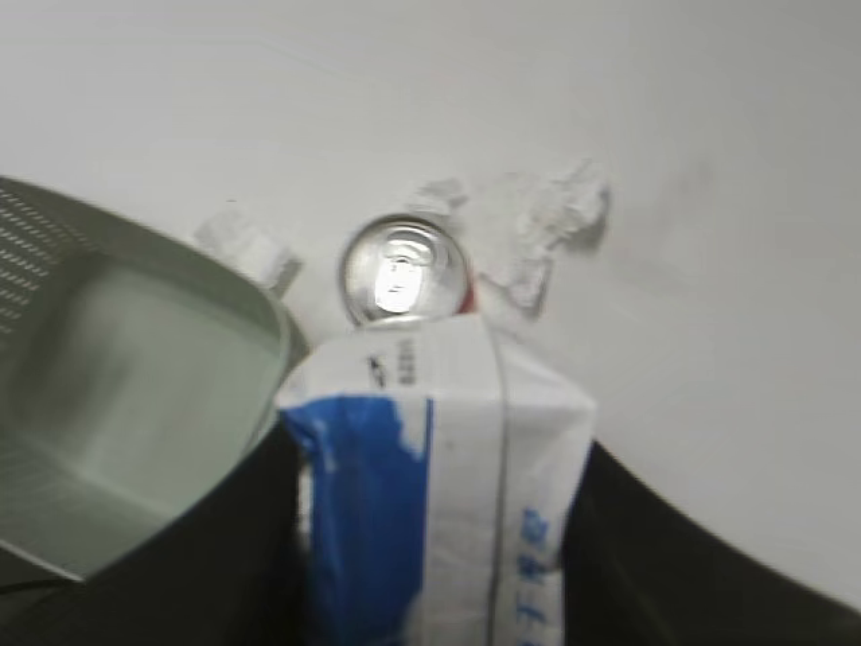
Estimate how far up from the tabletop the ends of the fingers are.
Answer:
26.9 cm
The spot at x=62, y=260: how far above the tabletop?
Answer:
2.6 cm
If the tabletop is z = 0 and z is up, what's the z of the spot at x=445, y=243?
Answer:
13.8 cm
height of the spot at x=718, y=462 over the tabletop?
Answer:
0.0 cm
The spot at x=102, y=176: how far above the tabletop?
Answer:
0.0 cm
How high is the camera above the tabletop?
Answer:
39.1 cm
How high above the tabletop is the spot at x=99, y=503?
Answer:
1.6 cm
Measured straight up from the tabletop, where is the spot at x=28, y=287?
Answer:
3.4 cm
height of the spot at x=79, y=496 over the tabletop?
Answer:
1.9 cm
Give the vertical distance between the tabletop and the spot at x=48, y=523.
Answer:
4.8 cm
